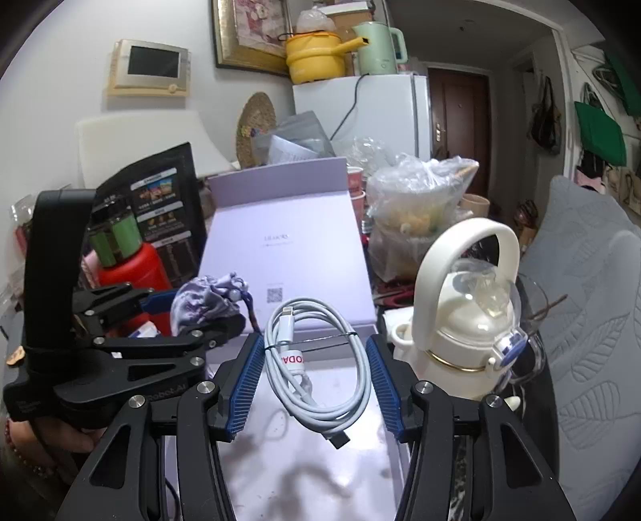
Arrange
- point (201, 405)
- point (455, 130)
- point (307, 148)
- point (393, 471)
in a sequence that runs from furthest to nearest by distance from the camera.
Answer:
point (455, 130), point (307, 148), point (393, 471), point (201, 405)

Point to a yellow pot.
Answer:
(316,55)

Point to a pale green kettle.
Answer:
(379, 48)

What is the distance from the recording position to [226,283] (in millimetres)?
154

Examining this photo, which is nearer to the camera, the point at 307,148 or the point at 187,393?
the point at 187,393

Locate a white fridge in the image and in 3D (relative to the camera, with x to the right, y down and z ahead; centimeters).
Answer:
(384,116), at (24.2, -55.1, 71.9)

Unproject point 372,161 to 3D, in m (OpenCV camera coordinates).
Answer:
(0.146, -0.288, 0.579)

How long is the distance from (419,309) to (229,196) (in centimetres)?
34.5

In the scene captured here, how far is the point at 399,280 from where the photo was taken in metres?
0.397

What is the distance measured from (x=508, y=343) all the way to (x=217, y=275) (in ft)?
1.041

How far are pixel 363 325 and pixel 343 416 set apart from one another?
171 millimetres

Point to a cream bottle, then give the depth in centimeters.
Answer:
(473, 320), 12.5 centimeters

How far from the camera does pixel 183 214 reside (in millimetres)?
331

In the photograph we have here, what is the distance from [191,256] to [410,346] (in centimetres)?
34.2

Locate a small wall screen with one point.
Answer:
(150, 64)

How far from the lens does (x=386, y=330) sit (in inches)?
11.80

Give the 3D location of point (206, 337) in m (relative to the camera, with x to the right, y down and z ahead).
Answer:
(-0.067, 0.039, 0.138)

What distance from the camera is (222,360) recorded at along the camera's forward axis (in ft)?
0.923

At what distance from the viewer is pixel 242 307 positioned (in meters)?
0.271

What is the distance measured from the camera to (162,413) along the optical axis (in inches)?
2.43

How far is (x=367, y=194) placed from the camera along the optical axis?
1.177 feet

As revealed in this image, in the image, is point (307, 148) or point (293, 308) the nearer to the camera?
point (293, 308)
